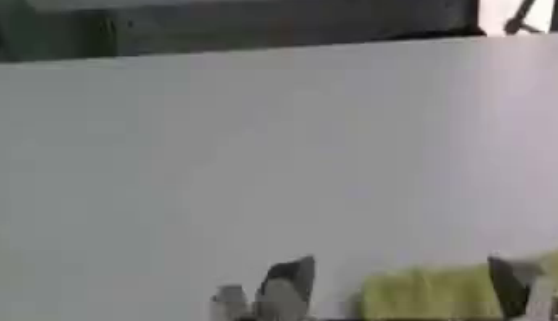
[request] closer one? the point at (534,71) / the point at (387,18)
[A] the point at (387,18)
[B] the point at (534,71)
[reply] [B] the point at (534,71)
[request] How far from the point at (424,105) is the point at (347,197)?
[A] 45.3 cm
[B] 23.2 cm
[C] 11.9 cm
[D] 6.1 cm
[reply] [C] 11.9 cm
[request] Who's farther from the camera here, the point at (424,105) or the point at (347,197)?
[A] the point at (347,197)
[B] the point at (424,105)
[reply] [B] the point at (424,105)
